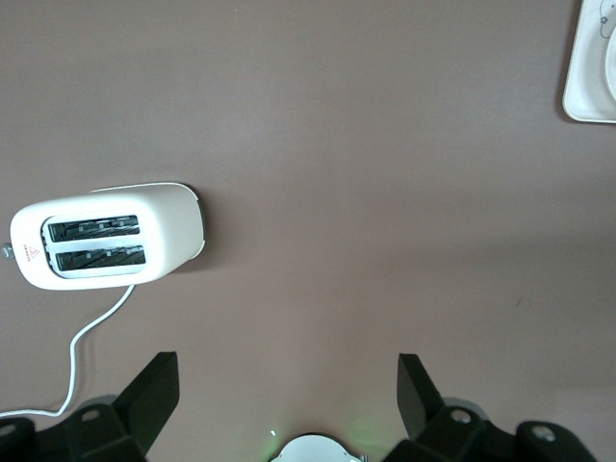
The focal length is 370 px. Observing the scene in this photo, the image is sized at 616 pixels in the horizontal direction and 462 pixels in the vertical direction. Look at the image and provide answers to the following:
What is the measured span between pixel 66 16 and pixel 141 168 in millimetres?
261

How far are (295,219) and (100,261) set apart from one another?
31.0 centimetres

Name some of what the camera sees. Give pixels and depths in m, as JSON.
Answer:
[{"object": "tray", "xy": [585, 71], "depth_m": 0.562}]

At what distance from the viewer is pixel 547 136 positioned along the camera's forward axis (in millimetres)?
588

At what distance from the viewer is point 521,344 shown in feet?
2.168

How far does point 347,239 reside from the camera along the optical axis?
641mm

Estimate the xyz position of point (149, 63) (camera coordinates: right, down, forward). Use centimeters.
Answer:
(-26.2, -27.9, 60.1)

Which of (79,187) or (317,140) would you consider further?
(79,187)

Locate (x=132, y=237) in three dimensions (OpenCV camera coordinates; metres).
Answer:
(-0.242, 0.003, 0.503)

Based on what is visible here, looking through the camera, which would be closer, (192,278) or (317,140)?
(317,140)

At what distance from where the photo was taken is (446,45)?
1.871 ft

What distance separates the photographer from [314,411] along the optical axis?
0.713m

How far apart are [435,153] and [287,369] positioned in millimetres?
465

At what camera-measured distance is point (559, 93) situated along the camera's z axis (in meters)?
0.574

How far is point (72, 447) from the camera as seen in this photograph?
94 millimetres

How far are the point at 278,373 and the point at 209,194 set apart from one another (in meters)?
0.355

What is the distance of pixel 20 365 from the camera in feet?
2.395

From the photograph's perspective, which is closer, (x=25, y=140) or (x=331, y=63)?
(x=331, y=63)
